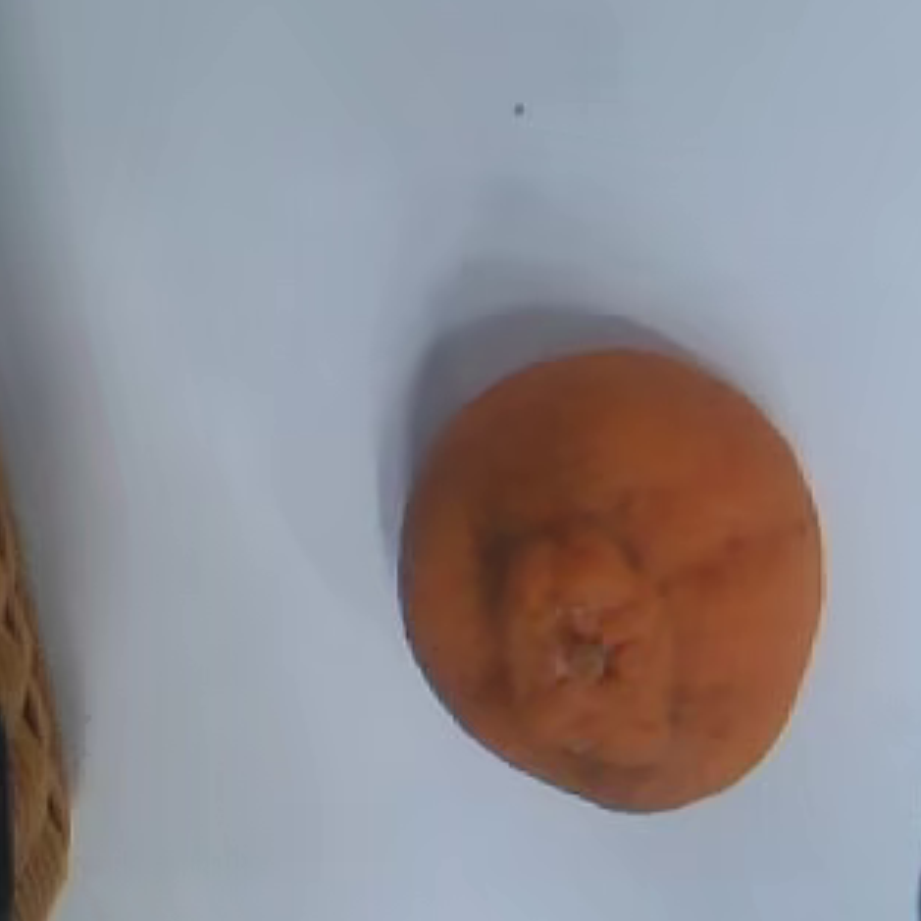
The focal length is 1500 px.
- Judging by the image, how wide do you think the orange is? No need to be exact.
- roughly 8 centimetres
- How far from the camera would you say the orange is? No need to be exact.
- roughly 26 centimetres
